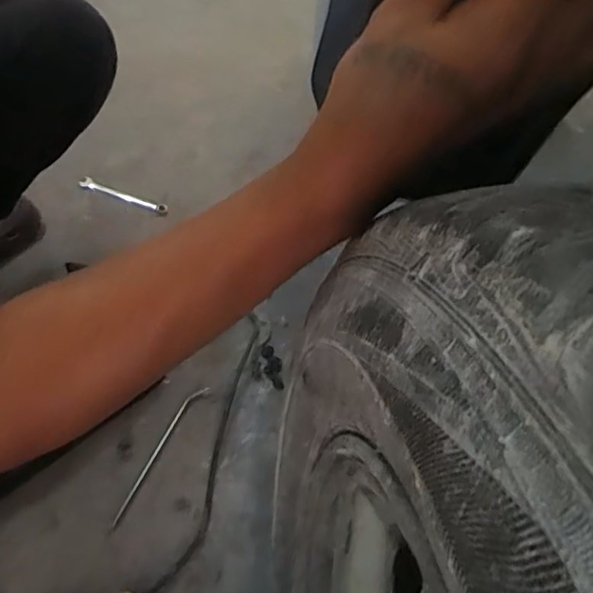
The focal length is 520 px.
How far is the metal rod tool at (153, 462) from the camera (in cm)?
59.8
